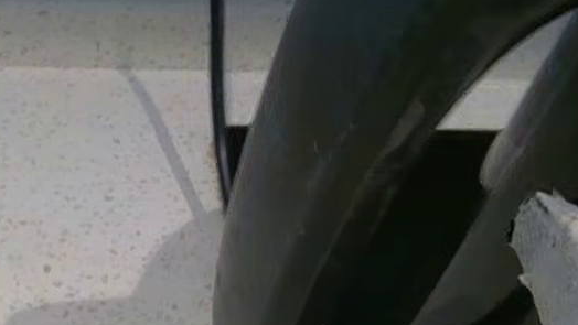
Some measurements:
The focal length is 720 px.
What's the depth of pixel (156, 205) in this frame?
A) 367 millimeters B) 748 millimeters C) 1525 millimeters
A)
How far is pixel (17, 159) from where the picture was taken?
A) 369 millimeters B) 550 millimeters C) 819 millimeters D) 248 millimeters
A)
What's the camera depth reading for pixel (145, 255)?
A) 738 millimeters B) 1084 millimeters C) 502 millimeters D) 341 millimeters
D)
